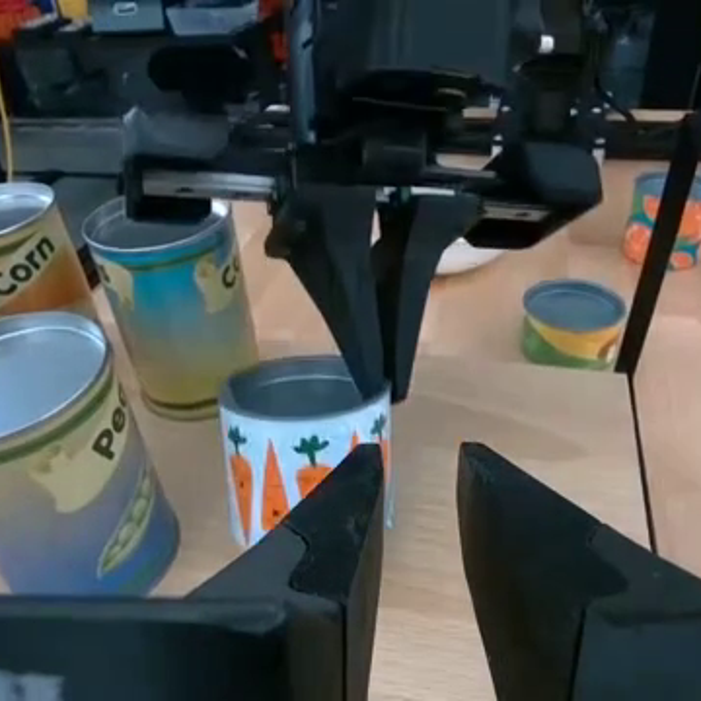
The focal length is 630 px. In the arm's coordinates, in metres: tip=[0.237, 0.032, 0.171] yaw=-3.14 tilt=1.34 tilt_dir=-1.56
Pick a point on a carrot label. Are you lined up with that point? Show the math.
Carrot label: pixel (295, 458)
Going straight down, the gripper lands: below the image
Error right in the image ≈ -0.032 m
Error up in the image ≈ 0.068 m
Image right, in the arm's axes = (cos(yaw), sin(yaw)) = (cos(-3.14), sin(-3.14)) = (-1.000, -0.002)
Image up, in the arm's axes = (-sin(yaw), cos(yaw)) = (0.002, -1.000)
Move = error right * image right + error up * image up = -0.032 * (-1.000, -0.002) + 0.068 * (0.002, -1.000) = (0.032, -0.068) m
Goal = tip + move = (0.237, 0.032) + (0.032, -0.068) = (0.269, -0.036) m
Distance to move = sqrt(0.032^2 + (-0.068)^2) = 0.075 m
Lined up (within 0.02 m)? 0.075 >= 0.02, so no
